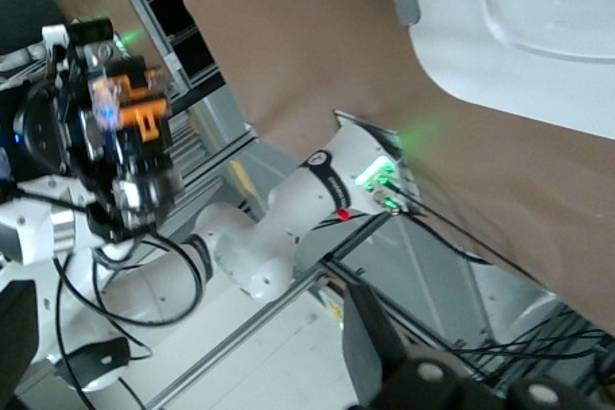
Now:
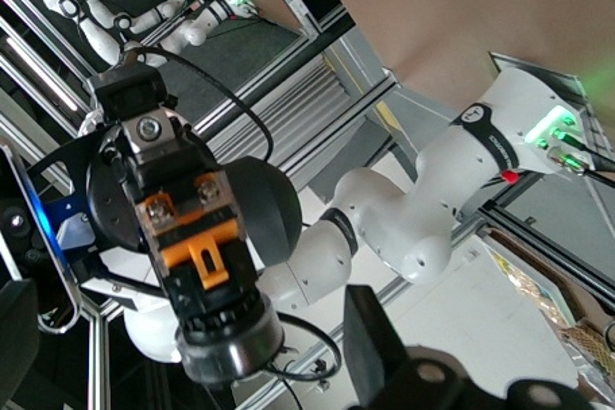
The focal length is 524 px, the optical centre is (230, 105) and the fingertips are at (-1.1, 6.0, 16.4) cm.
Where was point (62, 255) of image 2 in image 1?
out of view
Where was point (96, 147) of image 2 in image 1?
[24, 95]
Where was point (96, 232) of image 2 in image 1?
[15, 165]
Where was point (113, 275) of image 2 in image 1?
[30, 195]
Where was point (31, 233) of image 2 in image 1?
out of view
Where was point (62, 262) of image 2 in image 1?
out of view
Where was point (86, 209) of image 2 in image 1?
[10, 143]
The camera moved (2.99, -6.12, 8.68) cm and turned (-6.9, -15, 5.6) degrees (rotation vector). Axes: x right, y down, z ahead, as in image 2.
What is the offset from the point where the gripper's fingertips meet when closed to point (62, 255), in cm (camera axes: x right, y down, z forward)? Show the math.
In image 1: out of view, so can't triangulate
Depth ~ 26.9 cm
Right of the camera = (x - centre x) * depth / focal length = (62 - 230) * 26.9 / 524 = -8.6 cm
Down from the camera = (y - centre y) * depth / focal length = (255 - 105) * 26.9 / 524 = 7.7 cm
From the fingertips = (right, down, depth) - fingertips = (-8.6, 7.7, 26.9) - (-1.1, 6.0, 16.4) = (-7.5, 1.7, 10.5) cm
Would closing now pinch that exact spot? no
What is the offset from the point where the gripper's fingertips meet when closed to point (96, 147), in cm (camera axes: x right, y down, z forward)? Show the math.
In image 1: (24, 95)
Lens distortion: small
With the camera's turn undone = (24, 95) rotated by (6.9, 15, -5.6) degrees = (167, 46)
Shift in y = 46 - 147 = -101 px
Pixels from centre = 46 - 105 = -59 px
Depth = (focal length * move down - pixels from centre * move ahead) / shift = (524 * (-6.12) - (-59) * 8.68) / (-101) = (-3206.88 - (-512.12)) / (-101) = -2694.76 / (-101) = 26.7 cm
Right of the camera = (x - centre x) * depth / focal length = (96 - 230) * 26.7 / 524 = -6.8 cm
Down from the camera = (y - centre y) * depth / focal length = (147 - 105) * 26.7 / 524 = 2.1 cm
From the fingertips = (right, down, depth) - fingertips = (-6.8, 2.1, 26.7) - (-1.1, 6.0, 16.4) = (-5.7, -3.9, 10.3) cm
Would closing now pinch that exact spot? no
